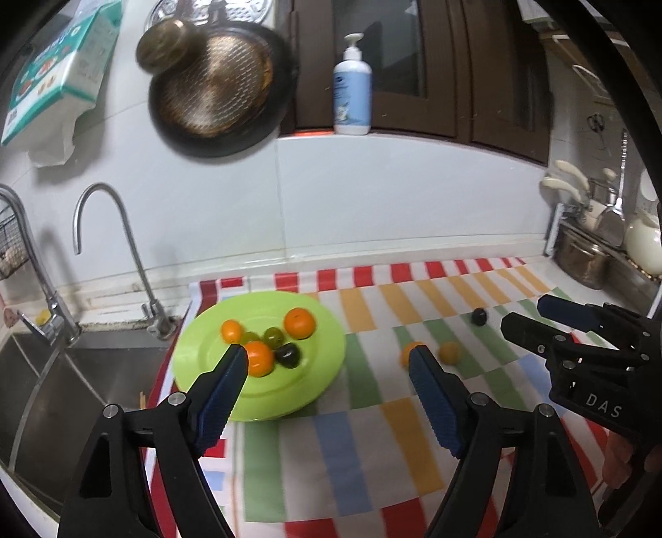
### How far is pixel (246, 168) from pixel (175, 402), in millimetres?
It comes to 357mm.

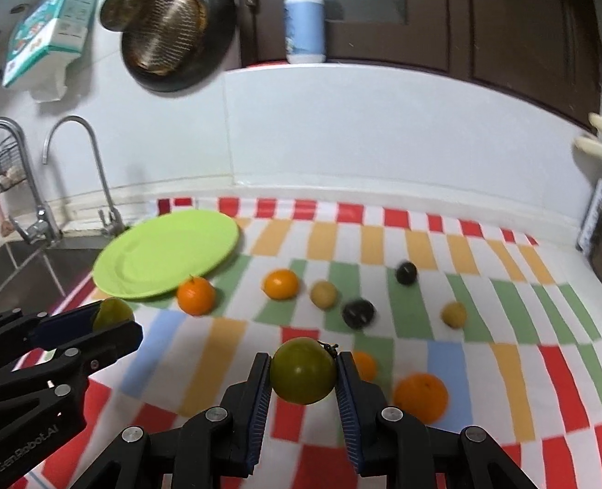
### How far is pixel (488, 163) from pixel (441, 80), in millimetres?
It comes to 159mm.

